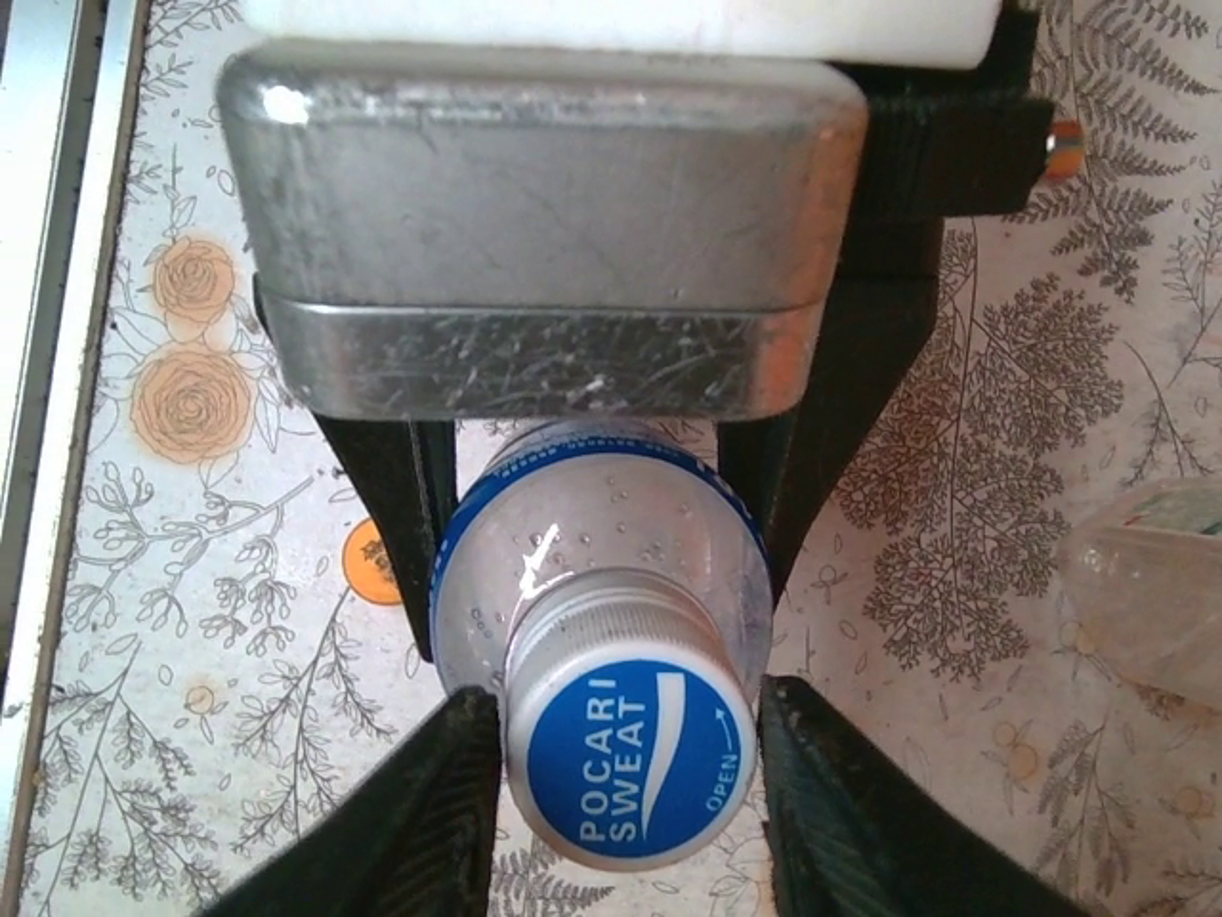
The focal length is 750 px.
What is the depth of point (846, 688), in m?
0.250
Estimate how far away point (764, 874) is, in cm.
24.7
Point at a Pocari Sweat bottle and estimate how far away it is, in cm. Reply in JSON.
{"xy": [604, 593], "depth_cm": 9.9}
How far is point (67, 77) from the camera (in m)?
0.241
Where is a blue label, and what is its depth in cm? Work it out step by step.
Position in the image: (634, 759)
Edges: (535, 803), (730, 716)
Span in pixels = √((730 - 535)² + (803 - 716)²) = 214 px
Real span ≈ 2.6 cm
Depth = focal length × real span / span in pixels = 750 × 2.6 / 214 = 9.1 cm
